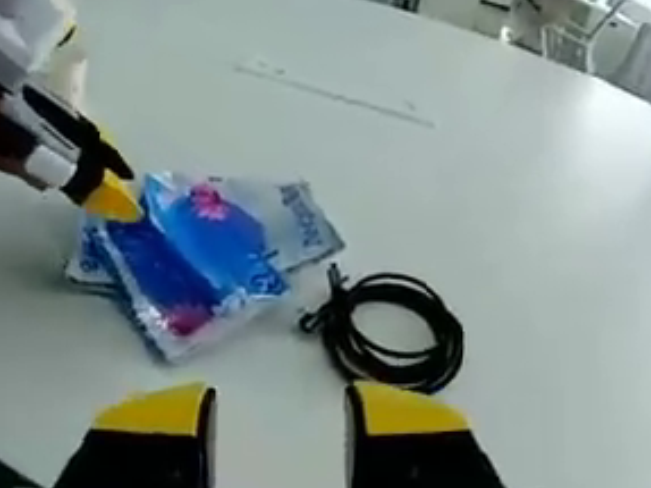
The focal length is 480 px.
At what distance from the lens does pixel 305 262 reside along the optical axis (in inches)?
15.06

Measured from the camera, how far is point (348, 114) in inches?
24.13

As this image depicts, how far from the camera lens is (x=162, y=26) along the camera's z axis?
72.8 cm

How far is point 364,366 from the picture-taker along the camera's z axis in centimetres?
33.2

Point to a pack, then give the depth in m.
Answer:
(200, 250), 0.358 m

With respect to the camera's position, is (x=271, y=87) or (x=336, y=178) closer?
(x=336, y=178)

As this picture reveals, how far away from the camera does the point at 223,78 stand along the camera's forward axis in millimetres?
617

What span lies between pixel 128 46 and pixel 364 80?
37.2 cm

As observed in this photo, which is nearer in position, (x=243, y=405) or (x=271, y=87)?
(x=243, y=405)

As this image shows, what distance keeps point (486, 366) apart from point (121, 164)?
318 mm

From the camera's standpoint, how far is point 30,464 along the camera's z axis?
0.730ft

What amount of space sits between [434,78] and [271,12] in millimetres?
364

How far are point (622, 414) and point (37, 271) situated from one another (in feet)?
1.632

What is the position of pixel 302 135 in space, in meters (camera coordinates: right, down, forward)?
(-0.026, -0.127, 0.551)

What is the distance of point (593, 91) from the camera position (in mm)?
1022

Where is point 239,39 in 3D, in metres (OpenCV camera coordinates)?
(-0.139, -0.337, 0.734)

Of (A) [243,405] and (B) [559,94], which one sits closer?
(A) [243,405]

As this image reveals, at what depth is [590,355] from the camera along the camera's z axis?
1.273ft
